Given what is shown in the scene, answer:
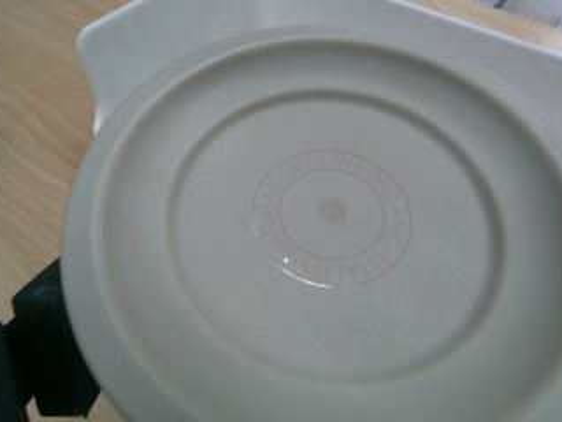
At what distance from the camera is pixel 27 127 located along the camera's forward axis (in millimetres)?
269

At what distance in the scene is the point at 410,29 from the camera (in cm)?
20.1

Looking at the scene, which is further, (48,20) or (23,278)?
(48,20)

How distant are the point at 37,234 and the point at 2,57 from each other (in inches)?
7.77

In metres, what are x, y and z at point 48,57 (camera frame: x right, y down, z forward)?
(-0.197, -0.130, 0.318)

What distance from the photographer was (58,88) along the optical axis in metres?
0.294

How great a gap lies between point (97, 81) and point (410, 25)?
164 millimetres

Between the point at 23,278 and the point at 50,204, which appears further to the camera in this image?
the point at 50,204

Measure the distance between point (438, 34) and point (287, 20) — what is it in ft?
0.315

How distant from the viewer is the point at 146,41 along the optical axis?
207 mm

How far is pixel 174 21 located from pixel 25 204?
0.468ft

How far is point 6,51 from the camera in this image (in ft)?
1.052

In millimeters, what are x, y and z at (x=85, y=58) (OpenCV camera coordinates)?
(-94, -73, 180)

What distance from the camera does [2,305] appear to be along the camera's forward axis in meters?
0.194

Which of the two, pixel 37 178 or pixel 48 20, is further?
pixel 48 20

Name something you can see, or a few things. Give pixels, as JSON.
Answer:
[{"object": "plate", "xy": [334, 231]}]

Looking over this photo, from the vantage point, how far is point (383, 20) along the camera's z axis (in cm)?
20.6

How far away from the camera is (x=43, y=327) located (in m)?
0.061
